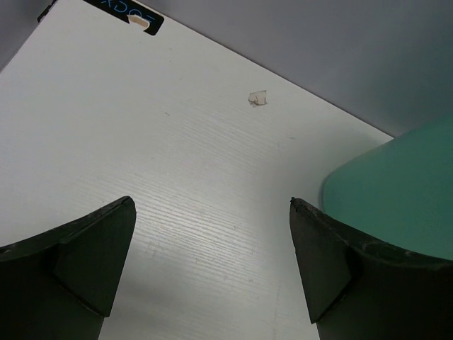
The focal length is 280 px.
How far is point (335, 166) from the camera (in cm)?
37.5
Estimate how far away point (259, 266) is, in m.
0.310
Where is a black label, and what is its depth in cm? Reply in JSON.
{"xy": [120, 12], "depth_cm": 34.1}
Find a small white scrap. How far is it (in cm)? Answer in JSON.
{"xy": [257, 98], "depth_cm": 36.6}
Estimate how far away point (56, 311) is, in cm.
7.9
